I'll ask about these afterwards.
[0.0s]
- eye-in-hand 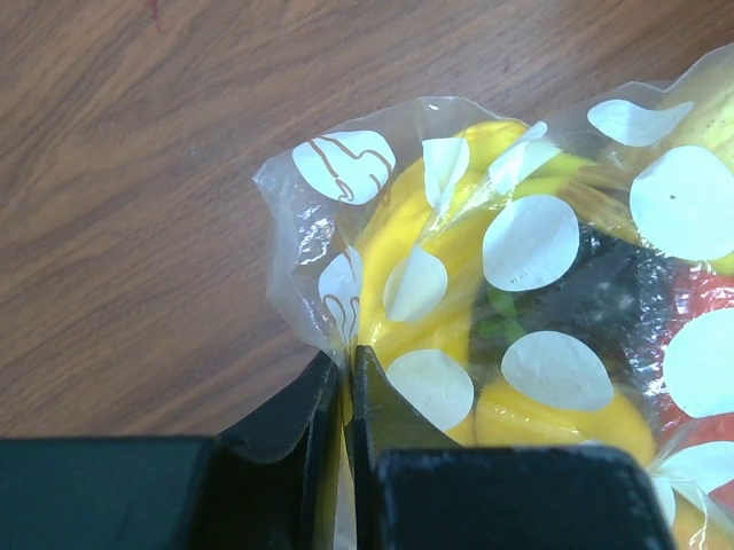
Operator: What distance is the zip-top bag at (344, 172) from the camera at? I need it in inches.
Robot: around 7.1 inches
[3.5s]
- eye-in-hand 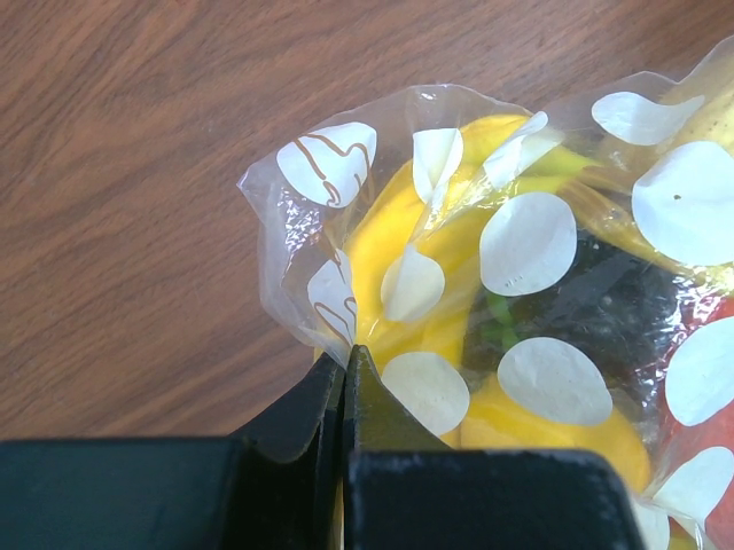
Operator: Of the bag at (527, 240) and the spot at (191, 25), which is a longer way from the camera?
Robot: the spot at (191, 25)
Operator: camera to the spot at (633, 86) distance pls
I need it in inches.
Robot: around 7.3 inches
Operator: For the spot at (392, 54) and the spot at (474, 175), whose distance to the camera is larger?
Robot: the spot at (392, 54)
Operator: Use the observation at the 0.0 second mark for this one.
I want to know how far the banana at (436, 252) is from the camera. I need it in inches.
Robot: around 6.0 inches
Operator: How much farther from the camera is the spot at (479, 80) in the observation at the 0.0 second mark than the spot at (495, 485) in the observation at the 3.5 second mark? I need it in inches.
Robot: 6.8 inches
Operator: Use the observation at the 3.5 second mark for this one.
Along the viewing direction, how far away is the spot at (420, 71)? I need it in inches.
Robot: around 7.7 inches
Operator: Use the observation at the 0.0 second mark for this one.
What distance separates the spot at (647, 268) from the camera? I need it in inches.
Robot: around 5.7 inches
